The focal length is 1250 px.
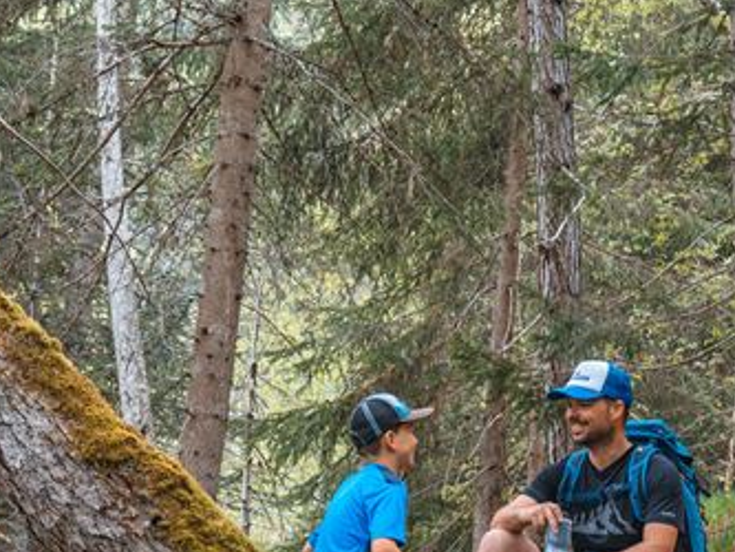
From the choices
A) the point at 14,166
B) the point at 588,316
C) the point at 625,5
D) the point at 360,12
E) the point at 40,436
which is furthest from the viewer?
the point at 625,5

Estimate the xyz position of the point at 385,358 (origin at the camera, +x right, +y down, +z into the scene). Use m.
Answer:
(0.16, 0.75, 11.31)

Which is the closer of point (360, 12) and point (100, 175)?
point (360, 12)

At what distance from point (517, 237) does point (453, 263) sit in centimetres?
117

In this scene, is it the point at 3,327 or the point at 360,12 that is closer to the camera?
the point at 3,327

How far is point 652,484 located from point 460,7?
6561 mm

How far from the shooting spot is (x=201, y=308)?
8.61 m

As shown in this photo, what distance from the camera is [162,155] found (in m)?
8.72

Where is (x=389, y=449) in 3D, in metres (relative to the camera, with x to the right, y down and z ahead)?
(0.09, 0.75, 5.40)

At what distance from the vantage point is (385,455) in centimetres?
540

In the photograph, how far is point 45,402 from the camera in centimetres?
476

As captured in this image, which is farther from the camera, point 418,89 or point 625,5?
point 625,5

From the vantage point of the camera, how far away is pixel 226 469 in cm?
2959

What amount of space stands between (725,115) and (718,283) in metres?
4.50

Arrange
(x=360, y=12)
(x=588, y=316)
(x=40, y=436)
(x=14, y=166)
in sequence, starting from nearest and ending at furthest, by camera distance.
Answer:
(x=40, y=436) → (x=588, y=316) → (x=360, y=12) → (x=14, y=166)

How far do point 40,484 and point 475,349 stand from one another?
397 cm

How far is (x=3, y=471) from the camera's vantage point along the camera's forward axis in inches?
185

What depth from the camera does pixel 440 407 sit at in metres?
11.7

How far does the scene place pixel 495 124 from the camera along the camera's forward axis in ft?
34.2

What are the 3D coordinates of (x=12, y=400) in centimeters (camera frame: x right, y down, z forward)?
(-130, 46, 474)

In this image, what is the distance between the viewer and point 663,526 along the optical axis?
5.80 metres

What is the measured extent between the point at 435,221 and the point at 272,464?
9.02 ft

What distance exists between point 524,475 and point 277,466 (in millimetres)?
2706
